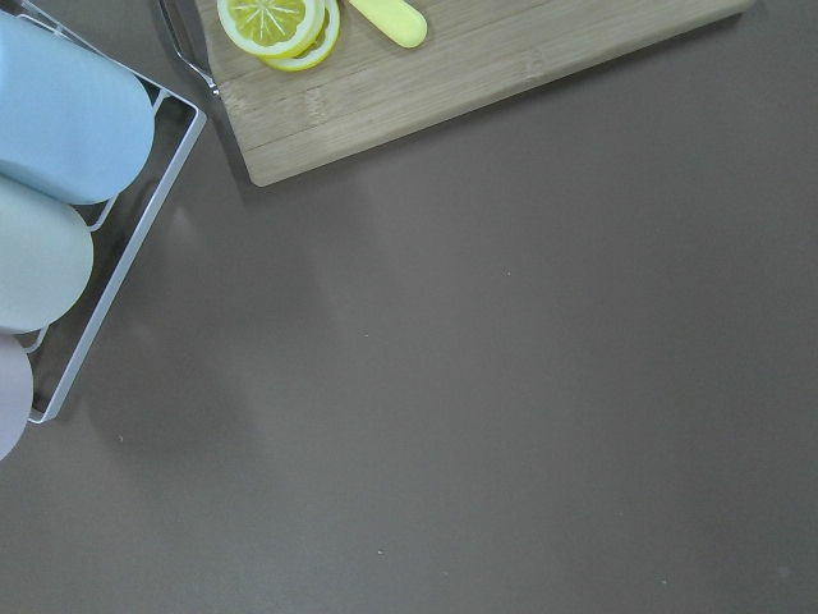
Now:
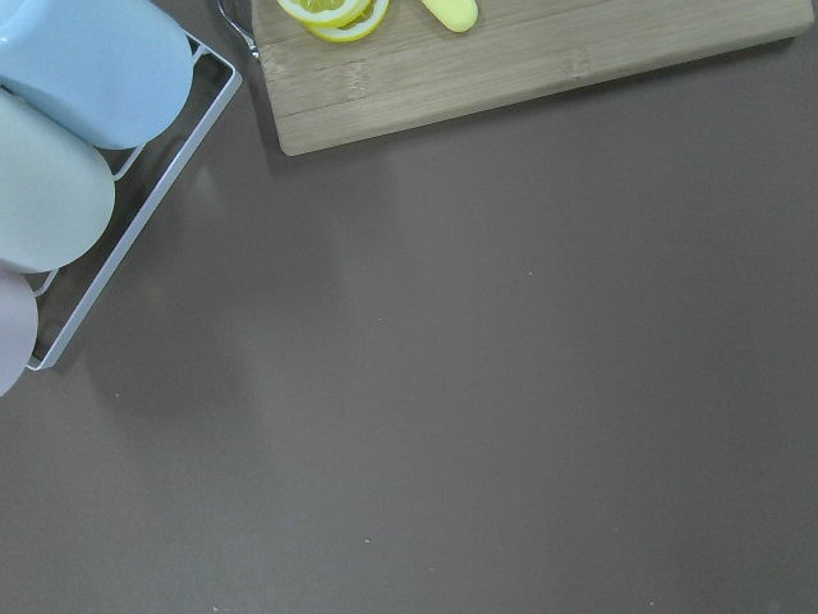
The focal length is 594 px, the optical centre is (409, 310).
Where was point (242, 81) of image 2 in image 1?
[206, 119]
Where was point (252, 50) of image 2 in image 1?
[212, 88]
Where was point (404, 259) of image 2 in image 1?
[384, 273]
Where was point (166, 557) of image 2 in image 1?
[187, 589]
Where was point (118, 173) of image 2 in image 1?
[95, 224]
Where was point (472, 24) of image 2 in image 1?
[423, 39]
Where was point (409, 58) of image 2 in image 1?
[366, 78]
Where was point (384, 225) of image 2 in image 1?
[361, 243]
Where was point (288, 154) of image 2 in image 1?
[258, 185]
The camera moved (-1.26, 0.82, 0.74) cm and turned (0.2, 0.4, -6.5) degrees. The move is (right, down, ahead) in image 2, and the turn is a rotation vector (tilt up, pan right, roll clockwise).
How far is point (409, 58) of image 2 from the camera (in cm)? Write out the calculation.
Match in image 1: (366, 78)
Lens distortion: small
Without the rotation = (366, 78) rotated by (-0.2, -0.4, 6.5) degrees = (388, 77)
Parallax in x = 388 - 409 = -21 px
Pixels from centre = 388 - 409 = -21 px
Depth = (focal length * move right - pixels from centre * move ahead) / parallax = (594 * (-1.26) - (-21) * 0.74) / (-21) = (-748.44 - (-15.54)) / (-21) = -732.9 / (-21) = 34.9 cm
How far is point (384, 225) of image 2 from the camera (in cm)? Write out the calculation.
Match in image 1: (361, 243)
Lens distortion: small
Without the rotation = (361, 243) rotated by (-0.2, -0.4, 6.5) degrees = (365, 240)
Parallax in x = 365 - 384 = -19 px
Pixels from centre = 365 - 409 = -44 px
Depth = (focal length * move right - pixels from centre * move ahead) / parallax = (594 * (-1.26) - (-44) * 0.74) / (-19) = (-748.44 - (-32.56)) / (-19) = -715.88 / (-19) = 37.7 cm
